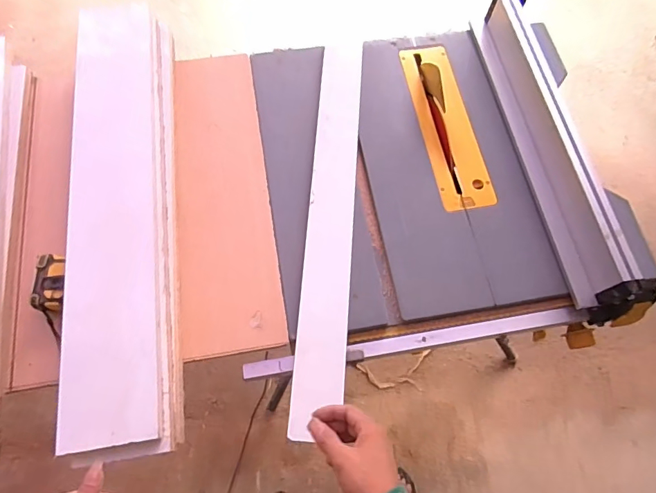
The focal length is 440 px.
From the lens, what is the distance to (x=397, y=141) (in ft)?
2.536

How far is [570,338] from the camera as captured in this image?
72.7 cm

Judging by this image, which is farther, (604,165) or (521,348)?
(604,165)

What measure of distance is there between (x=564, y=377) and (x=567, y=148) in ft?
3.299

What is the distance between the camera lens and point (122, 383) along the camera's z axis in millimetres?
554

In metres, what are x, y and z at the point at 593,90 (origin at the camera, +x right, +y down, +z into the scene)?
(1.184, -0.696, 1.963)

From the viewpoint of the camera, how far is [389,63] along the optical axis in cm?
83.3

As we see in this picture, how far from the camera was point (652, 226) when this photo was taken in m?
1.706

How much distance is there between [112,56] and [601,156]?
1.928 m

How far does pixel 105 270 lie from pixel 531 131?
0.730 metres

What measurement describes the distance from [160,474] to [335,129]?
1.160 m

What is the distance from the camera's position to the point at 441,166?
0.772 meters

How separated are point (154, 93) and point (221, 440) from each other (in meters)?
1.072

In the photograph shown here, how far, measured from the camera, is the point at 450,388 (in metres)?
1.459

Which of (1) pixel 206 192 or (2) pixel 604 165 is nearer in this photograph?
(1) pixel 206 192

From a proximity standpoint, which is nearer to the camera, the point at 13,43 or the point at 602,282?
the point at 602,282

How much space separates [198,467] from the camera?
52.40 inches

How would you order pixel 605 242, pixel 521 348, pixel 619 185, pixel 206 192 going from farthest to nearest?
1. pixel 619 185
2. pixel 521 348
3. pixel 206 192
4. pixel 605 242

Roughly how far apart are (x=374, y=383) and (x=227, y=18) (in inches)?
67.76

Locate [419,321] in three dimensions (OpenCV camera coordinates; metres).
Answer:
(0.143, 0.117, 0.684)

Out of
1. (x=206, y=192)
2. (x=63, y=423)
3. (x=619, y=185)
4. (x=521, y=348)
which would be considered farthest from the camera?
(x=619, y=185)

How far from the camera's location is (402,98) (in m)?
0.804

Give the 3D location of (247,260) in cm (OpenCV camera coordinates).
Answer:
(-12.8, 2.1, 69.9)
